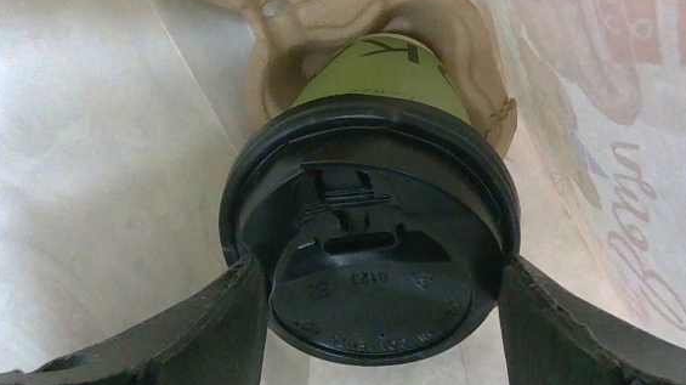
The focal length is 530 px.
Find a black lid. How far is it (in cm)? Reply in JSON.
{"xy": [369, 199], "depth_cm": 12.9}
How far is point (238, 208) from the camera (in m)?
0.14
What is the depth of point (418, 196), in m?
0.13
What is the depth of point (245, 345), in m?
0.11
